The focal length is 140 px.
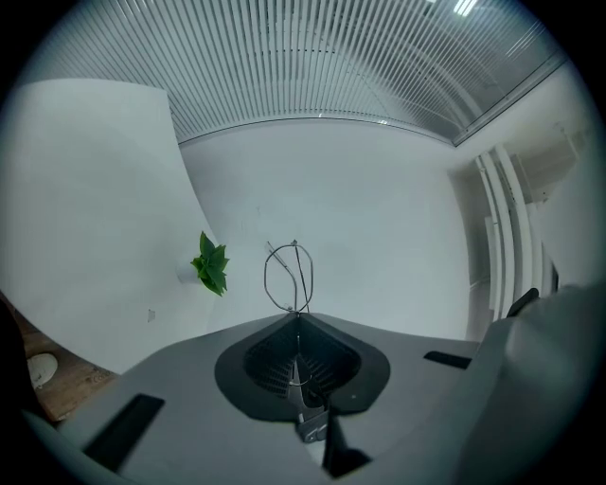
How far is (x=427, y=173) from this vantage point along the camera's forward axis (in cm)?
64.9

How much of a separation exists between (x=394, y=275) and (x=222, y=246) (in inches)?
31.68

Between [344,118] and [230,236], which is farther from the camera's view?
[230,236]

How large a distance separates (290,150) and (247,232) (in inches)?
16.86

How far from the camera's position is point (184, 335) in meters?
0.307

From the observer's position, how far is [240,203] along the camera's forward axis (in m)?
0.652

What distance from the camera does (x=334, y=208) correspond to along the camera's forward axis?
2.211ft

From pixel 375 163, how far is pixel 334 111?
0.311m

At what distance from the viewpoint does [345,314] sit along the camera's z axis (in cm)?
65.0

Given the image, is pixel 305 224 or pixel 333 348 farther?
pixel 305 224

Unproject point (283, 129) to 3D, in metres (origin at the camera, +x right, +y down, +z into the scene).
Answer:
(-0.080, -0.460, 0.496)

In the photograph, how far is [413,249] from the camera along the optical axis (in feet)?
2.285

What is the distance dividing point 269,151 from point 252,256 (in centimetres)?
48.7

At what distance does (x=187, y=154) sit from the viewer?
1.571ft

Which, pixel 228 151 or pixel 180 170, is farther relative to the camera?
pixel 228 151

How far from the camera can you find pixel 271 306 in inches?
25.61

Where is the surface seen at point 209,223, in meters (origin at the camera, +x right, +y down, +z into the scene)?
(-0.481, -0.094, 0.659)

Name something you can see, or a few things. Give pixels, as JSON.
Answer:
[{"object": "glasses", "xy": [290, 276]}]
